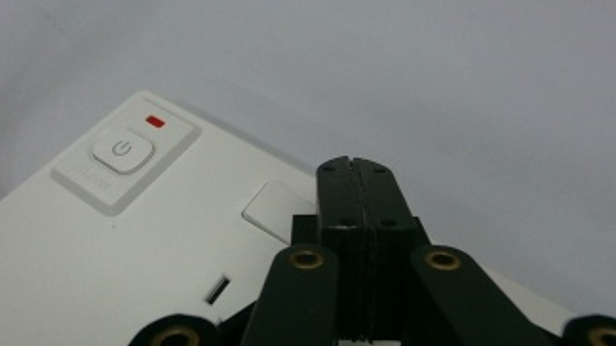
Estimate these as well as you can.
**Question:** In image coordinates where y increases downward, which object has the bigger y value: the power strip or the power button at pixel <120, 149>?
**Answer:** the power strip

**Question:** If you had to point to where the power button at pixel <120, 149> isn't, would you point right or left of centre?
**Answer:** right

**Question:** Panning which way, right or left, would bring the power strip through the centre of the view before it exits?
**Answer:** left

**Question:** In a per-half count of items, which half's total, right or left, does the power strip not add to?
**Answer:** right

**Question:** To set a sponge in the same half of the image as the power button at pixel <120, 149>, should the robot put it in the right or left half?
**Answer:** left

